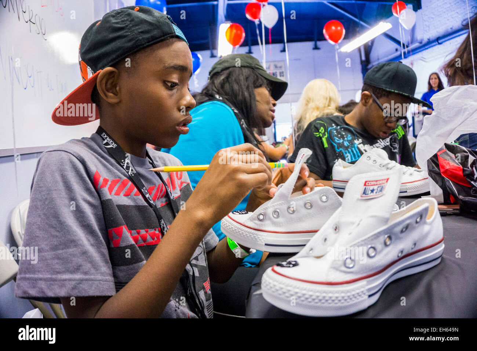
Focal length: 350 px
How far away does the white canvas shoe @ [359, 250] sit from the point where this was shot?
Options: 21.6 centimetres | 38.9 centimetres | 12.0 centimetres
38.9 centimetres

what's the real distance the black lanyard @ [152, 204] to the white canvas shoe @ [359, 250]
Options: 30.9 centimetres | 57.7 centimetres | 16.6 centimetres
30.9 centimetres

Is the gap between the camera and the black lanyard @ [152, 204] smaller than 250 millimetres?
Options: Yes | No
No

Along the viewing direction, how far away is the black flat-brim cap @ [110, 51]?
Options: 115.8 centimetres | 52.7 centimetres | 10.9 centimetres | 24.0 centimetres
52.7 centimetres

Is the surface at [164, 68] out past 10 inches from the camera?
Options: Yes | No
Yes

